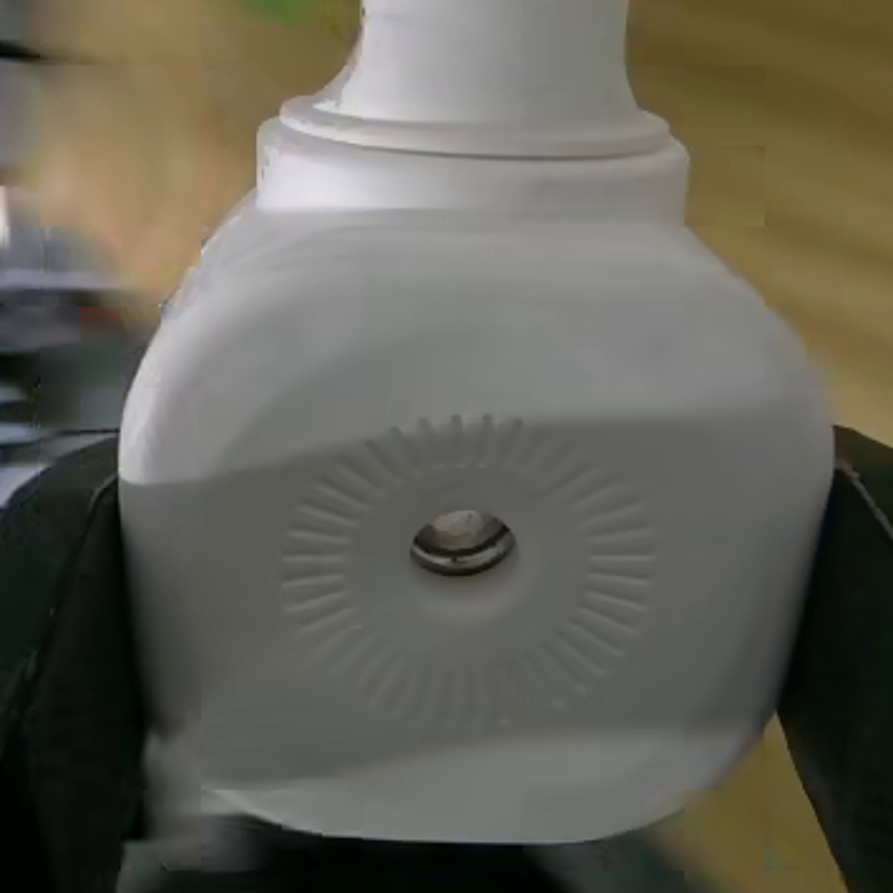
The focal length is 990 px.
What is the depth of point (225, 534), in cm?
7.3
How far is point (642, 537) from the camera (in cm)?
7.6
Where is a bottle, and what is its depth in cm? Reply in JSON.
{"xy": [476, 454], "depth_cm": 7.2}
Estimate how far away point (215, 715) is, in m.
0.080
